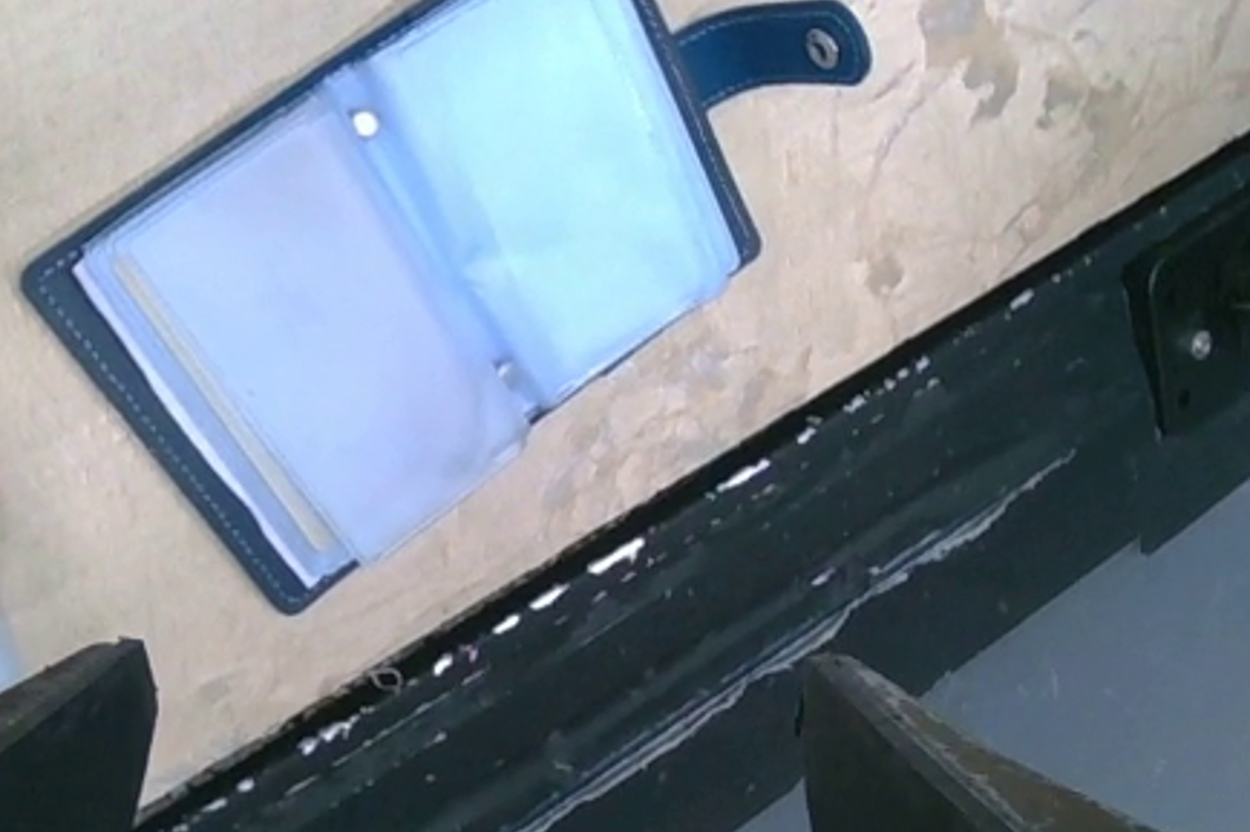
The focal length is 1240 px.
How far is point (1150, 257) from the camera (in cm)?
40.6
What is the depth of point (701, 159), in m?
0.317
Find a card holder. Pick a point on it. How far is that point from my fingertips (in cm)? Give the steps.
Where the fingertips would meet: pixel (471, 675), depth: about 14.8 cm
Card holder: pixel (421, 246), depth: about 28.6 cm
Forward = object depth - fingertip depth = 28.6 - 14.8 = 13.8 cm
Right of the fingertips: about -1.9 cm
Down from the fingertips: about -7.6 cm
Total distance = sqrt(forward^2 + right^2 + down^2) = sqrt(13.8^2 + (-1.9)^2 + (-7.6)^2) = 15.9 cm
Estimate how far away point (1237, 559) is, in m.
0.480
